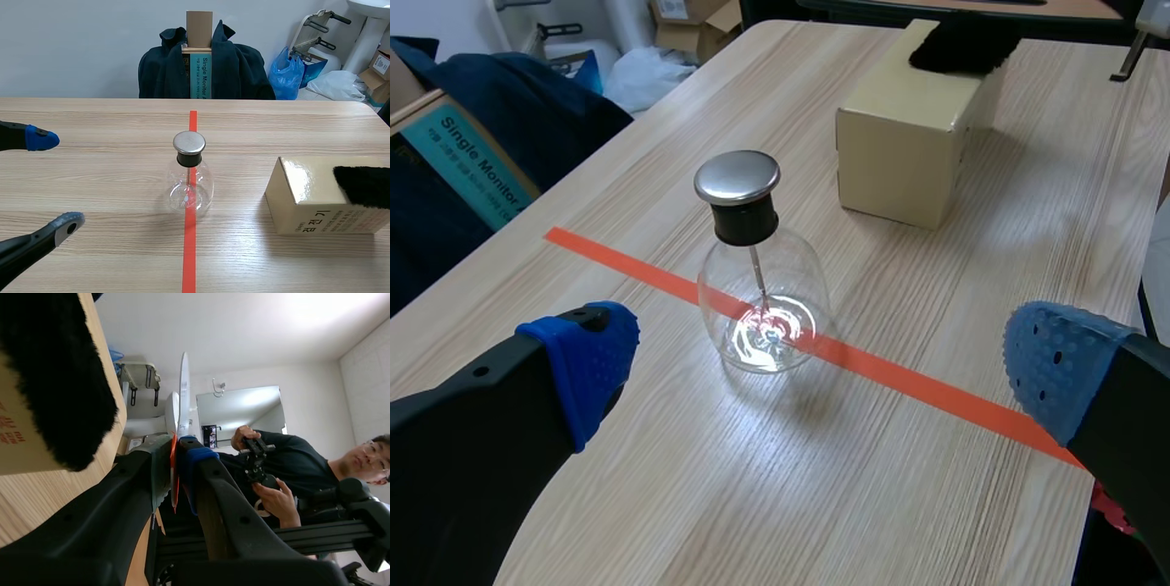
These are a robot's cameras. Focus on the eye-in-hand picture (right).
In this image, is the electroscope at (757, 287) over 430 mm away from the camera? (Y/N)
N

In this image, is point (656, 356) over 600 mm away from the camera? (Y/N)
N

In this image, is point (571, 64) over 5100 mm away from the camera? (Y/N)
N

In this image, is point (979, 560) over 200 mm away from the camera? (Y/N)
Y

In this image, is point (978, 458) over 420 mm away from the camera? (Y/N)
N

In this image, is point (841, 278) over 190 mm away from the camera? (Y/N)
Y

